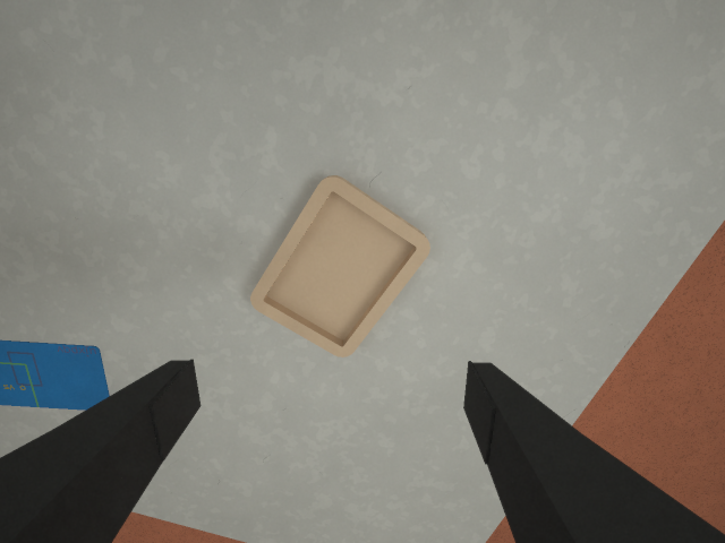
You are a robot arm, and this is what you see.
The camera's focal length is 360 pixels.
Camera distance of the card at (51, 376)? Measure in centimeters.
Roughly 24.7 centimeters

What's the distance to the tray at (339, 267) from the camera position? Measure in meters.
Roughly 0.215 meters

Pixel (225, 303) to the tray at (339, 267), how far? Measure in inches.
Roughly 3.1 inches

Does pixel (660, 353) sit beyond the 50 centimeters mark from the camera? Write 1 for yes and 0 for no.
1

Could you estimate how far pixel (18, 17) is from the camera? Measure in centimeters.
Roughly 17.7 centimeters

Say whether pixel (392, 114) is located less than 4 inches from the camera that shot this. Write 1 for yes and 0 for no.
0

